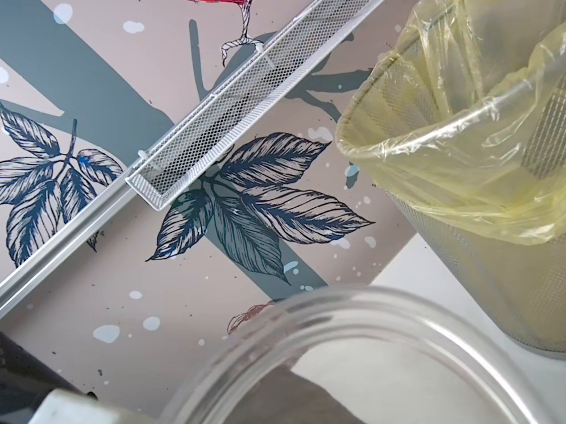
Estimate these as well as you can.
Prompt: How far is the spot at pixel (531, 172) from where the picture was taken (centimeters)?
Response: 20.3cm, roughly.

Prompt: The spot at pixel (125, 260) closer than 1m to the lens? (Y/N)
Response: Y

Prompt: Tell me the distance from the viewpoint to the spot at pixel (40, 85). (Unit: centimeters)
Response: I'd say 57.3cm.

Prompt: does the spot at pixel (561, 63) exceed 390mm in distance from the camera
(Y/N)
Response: N

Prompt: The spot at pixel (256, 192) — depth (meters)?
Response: Looks like 0.654m.

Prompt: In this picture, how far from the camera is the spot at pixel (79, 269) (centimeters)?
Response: Close to 62.0cm.

